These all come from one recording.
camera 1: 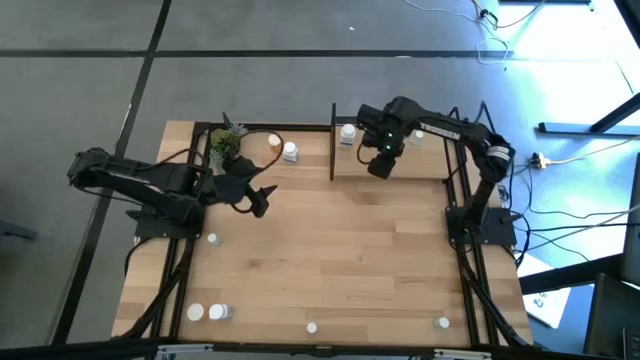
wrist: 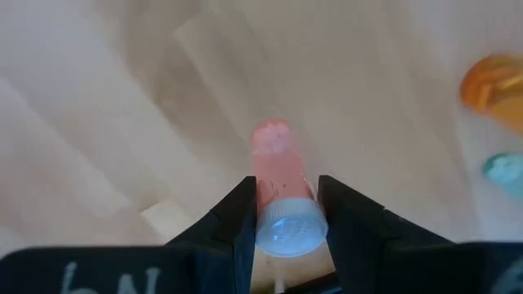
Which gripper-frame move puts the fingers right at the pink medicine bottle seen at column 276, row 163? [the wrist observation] Left by 0.4 cm / up by 1.0 cm / forward by 0.5 cm
